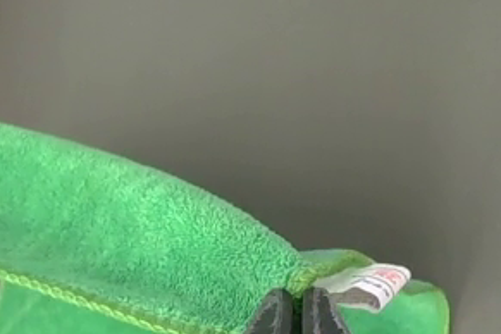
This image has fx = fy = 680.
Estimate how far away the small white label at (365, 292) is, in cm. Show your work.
Actual size ≈ 1.0 cm
Opposite edges: (360, 268), (369, 309)
Size in pixels = sqrt((369 - 360)^2 + (309 - 268)^2) = 42 px
Depth = focal length * actual size / size in pixels = 680 * 1.0 / 42 = 16.2 cm
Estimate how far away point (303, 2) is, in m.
0.436
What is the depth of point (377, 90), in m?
0.403
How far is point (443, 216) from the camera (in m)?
0.370
